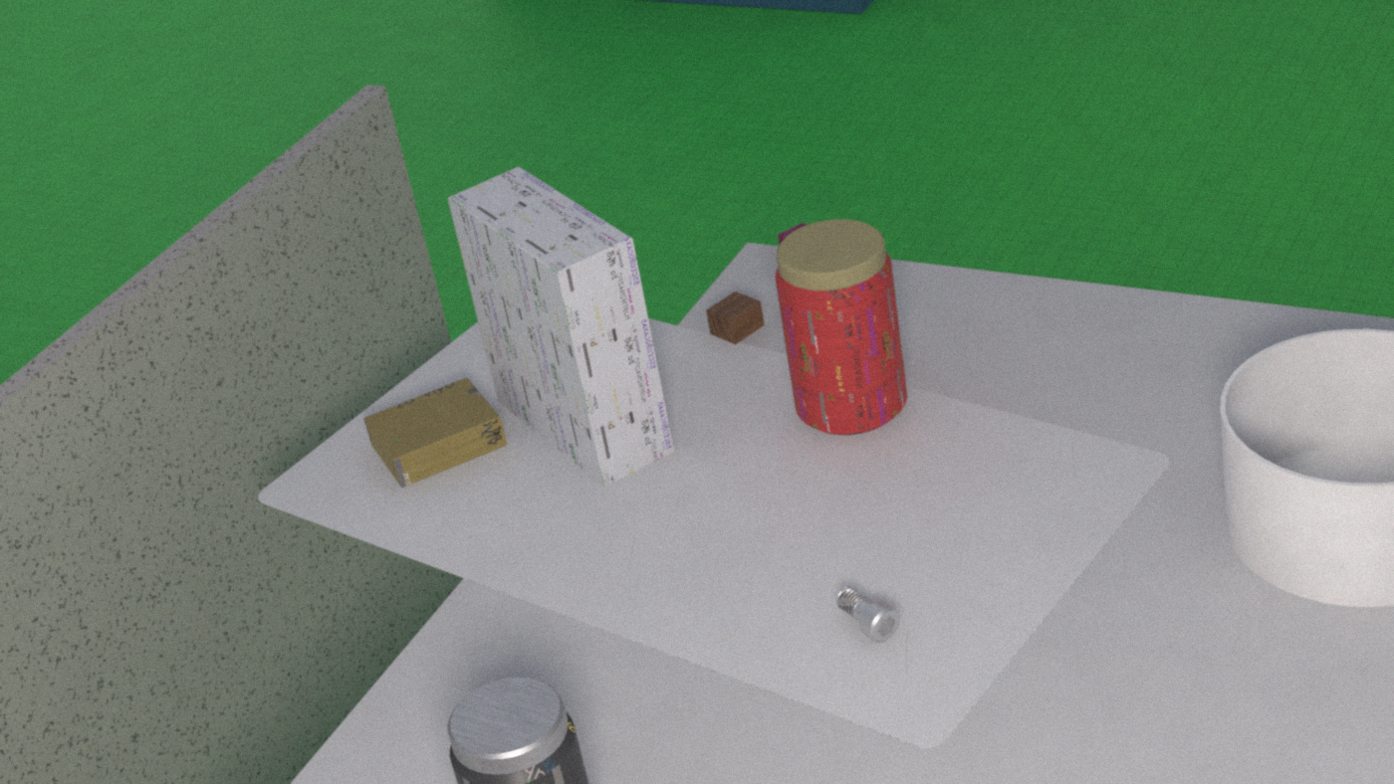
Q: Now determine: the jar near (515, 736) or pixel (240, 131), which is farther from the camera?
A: pixel (240, 131)
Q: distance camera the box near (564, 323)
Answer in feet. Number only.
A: 4.8
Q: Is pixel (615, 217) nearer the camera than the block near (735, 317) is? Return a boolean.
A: false
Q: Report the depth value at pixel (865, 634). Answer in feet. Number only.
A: 4.4
